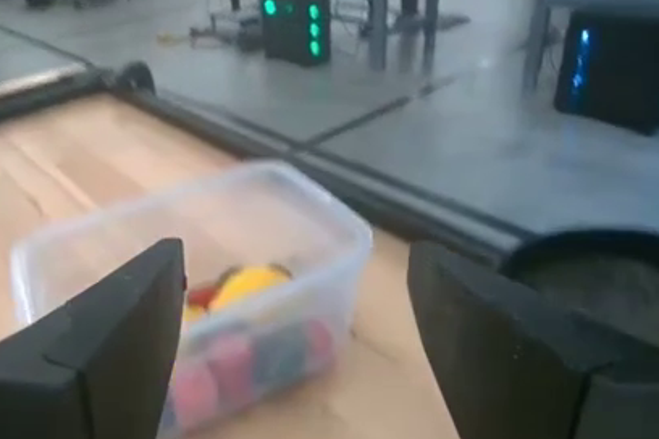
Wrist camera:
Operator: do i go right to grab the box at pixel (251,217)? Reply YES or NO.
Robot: NO.
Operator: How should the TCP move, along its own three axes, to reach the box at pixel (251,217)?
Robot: 1.3 centimetres left, 9.6 centimetres down, 24.3 centimetres forward.
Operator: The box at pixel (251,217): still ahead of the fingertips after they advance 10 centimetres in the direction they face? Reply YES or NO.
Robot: YES.
